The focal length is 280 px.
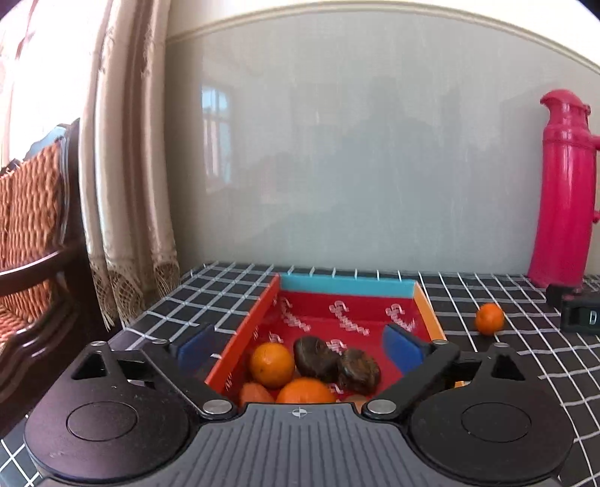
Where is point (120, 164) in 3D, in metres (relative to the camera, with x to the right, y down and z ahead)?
(-0.358, -0.188, 0.453)

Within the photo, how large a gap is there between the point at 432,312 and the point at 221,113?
1.751 ft

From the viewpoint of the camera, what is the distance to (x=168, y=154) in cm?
56.5

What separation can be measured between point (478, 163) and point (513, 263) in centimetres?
22.6

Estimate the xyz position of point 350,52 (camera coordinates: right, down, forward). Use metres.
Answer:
(0.097, -0.395, 0.424)

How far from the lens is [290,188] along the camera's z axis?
53.3cm

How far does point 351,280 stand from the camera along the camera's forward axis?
325mm

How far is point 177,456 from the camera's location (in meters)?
0.04

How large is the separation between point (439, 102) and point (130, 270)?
69.6cm

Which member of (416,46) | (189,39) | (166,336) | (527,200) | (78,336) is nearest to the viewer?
(166,336)

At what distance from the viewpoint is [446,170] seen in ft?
1.49

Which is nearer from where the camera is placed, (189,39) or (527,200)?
(527,200)

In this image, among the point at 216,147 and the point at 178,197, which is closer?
the point at 216,147

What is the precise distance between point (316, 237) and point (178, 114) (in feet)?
1.38

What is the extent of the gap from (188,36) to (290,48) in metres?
0.27

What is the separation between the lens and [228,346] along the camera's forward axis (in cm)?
20.0

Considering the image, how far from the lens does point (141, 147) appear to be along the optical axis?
1.578 ft

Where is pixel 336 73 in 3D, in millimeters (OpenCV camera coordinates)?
(71, -350, 444)

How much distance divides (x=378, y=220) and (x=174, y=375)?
0.49 metres

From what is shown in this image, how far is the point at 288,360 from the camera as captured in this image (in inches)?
8.81

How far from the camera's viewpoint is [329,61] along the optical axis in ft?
1.44

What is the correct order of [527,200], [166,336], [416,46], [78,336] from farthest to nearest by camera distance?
[78,336]
[527,200]
[416,46]
[166,336]

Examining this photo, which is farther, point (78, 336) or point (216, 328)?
point (78, 336)
